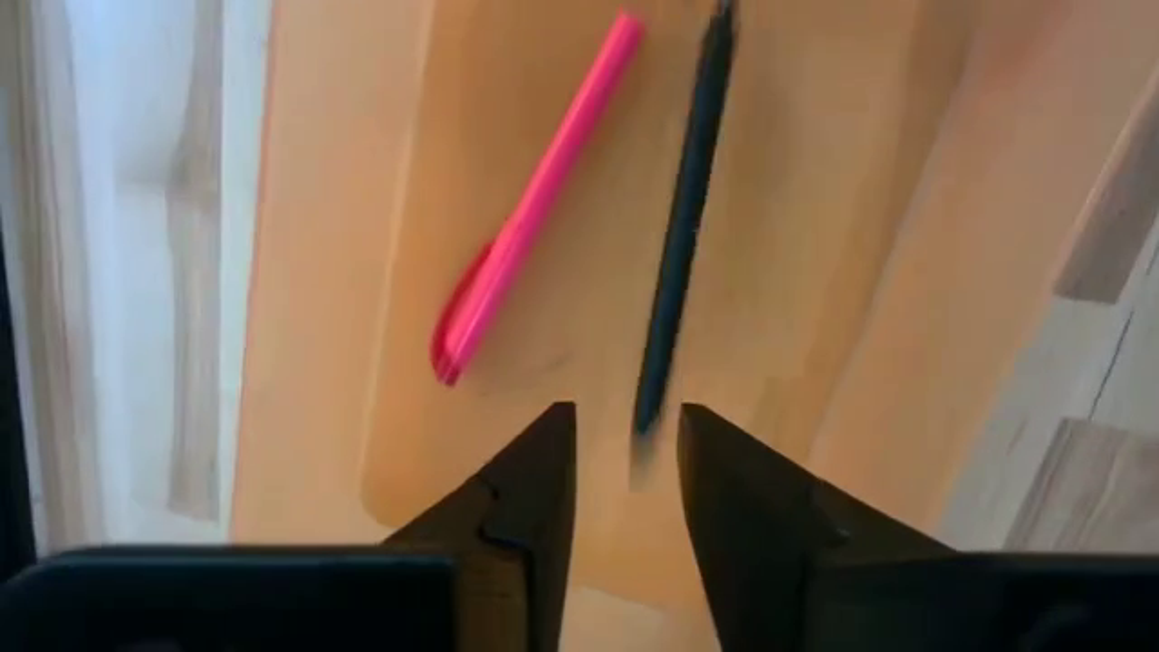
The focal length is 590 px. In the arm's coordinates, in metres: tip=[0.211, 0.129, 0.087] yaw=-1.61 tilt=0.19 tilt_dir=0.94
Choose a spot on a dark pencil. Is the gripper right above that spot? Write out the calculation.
Dark pencil: pixel (714, 66)
Where the gripper would land: (658, 316)
Offset right in the image ≈ 0.015 m
Offset up in the image ≈ 0.081 m
Image right, in the arm's axes = (cos(yaw), sin(yaw)) = (cos(-1.61), sin(-1.61)) = (-0.039, -0.999)
Image up, in the arm's axes = (-sin(yaw), cos(yaw)) = (0.999, -0.039)
Move = offset right × image right + offset up × image up = 0.015 × (-0.039, -0.999) + 0.081 × (0.999, -0.039) = (0.080, -0.018) m
New position = tip + move = (0.211, 0.129) + (0.080, -0.018) = (0.291, 0.111) m
Distance to move = √(0.080² + (-0.018)²) = 0.082 m
Lined up (within 0.02 m)? 0.082 ≥ 0.02, so no
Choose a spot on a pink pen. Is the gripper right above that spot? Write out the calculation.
Pink pen: pixel (468, 314)
Where the gripper would land: (658, 316)
Offset right in the image ≈ -0.067 m
Offset up in the image ≈ 0.000 m
Image right, in the arm's axes = (cos(yaw), sin(yaw)) = (cos(-1.61), sin(-1.61)) = (-0.039, -0.999)
Image up, in the arm's axes = (-sin(yaw), cos(yaw)) = (0.999, -0.039)
Move = offset right × image right + offset up × image up = -0.067 × (-0.039, -0.999) + 0.000 × (0.999, -0.039) = (0.003, 0.067) m
New position = tip + move = (0.211, 0.129) + (0.003, 0.067) = (0.214, 0.196) m
Distance to move = √(0.003² + 0.067²) = 0.067 m
Lined up (within 0.02 m)? 0.067 ≥ 0.02, so no
